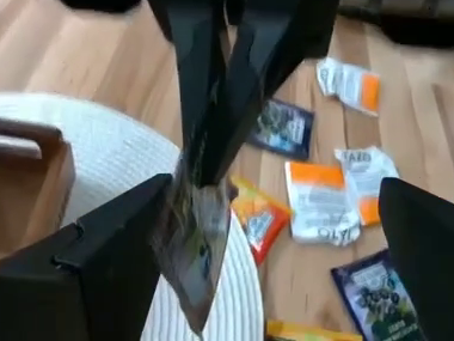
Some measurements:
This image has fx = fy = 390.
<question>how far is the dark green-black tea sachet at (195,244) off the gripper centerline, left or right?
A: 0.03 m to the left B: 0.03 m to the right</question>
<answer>A</answer>
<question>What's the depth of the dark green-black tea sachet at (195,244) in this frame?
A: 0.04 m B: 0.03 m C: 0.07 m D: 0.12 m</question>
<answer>D</answer>
